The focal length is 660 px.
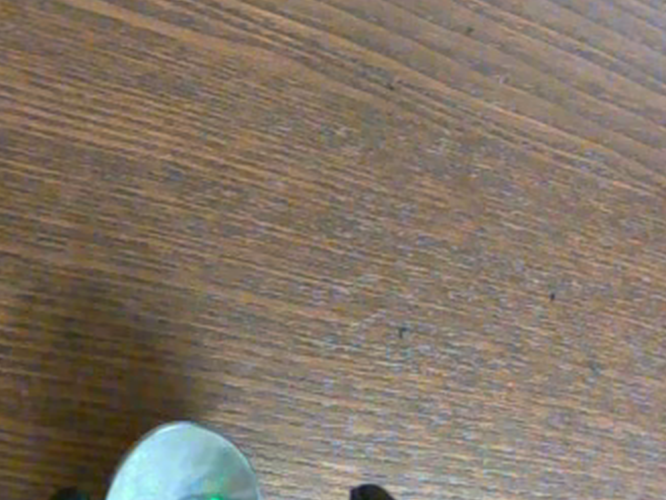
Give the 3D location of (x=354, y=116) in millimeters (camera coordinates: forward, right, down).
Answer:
(135, 4, -26)

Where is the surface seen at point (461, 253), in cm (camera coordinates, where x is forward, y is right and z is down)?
(14.3, 2.6, 0.1)

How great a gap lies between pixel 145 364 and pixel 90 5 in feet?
0.208

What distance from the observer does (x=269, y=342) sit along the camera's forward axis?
0.120 metres

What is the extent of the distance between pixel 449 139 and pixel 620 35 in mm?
60

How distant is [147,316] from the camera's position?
0.109 meters

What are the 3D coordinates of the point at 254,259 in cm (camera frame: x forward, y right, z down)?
(12.1, -1.5, 0.2)

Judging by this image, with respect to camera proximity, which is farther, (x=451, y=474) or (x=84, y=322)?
(x=451, y=474)

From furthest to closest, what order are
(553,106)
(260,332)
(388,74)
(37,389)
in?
(553,106)
(388,74)
(260,332)
(37,389)

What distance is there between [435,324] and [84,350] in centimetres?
7.0

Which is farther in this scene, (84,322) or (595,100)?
(595,100)

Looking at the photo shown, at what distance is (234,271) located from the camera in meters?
0.118

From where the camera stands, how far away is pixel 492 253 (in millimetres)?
147

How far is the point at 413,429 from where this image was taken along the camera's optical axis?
13.2cm

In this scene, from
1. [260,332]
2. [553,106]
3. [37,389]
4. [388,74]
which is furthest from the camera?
[553,106]

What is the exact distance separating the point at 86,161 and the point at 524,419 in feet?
0.338

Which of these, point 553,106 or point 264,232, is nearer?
point 264,232

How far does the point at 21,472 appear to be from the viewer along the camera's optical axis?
9.6 cm

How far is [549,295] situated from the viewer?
6.03 inches

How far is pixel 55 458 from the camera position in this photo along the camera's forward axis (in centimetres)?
9.9

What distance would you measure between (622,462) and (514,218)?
6.0 cm

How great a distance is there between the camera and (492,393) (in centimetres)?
14.2
